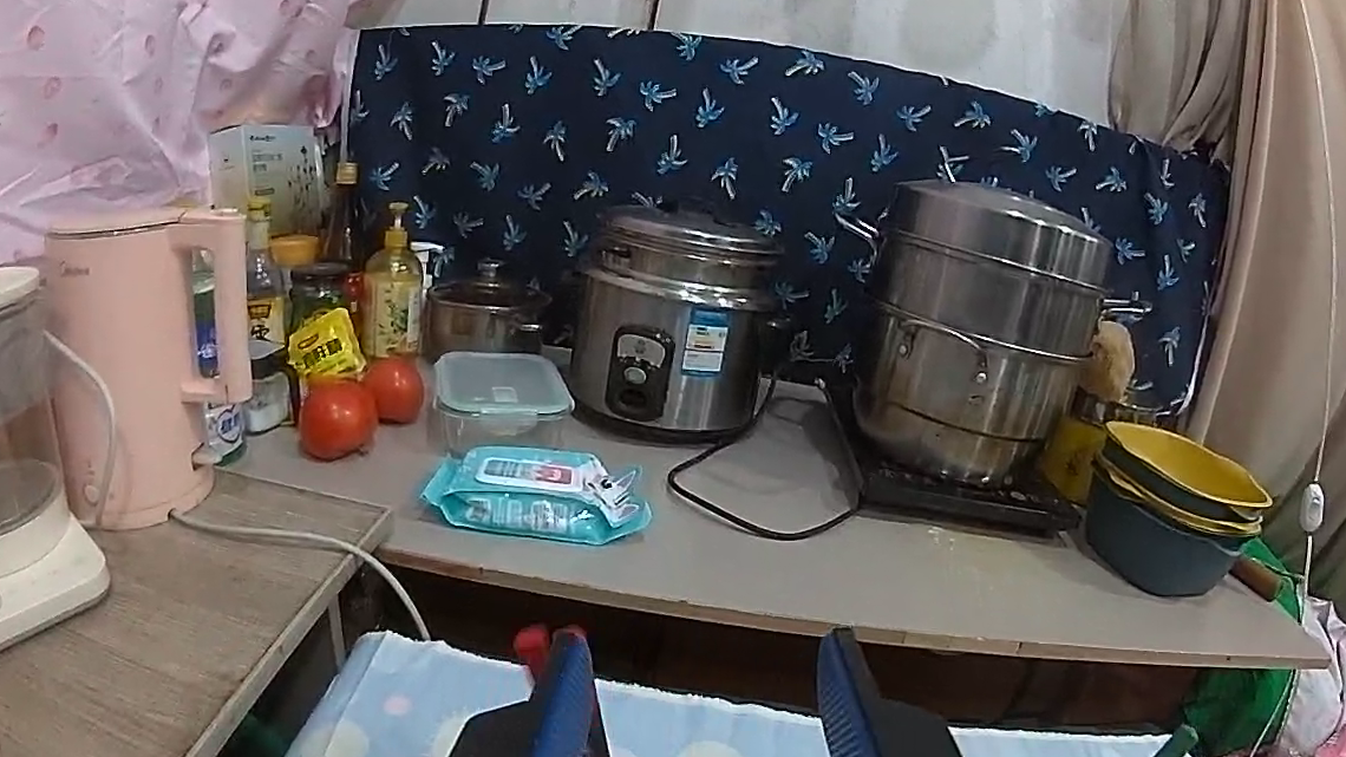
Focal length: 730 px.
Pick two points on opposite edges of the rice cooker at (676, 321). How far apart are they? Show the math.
Physical size: about 25.6 cm
Opposite edges: (580, 311), (786, 333)
Size in pixels = sqrt((786 - 580)^2 + (333 - 311)^2) = 207 px
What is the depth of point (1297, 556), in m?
1.047
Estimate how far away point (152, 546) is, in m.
0.443
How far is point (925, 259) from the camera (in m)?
0.736
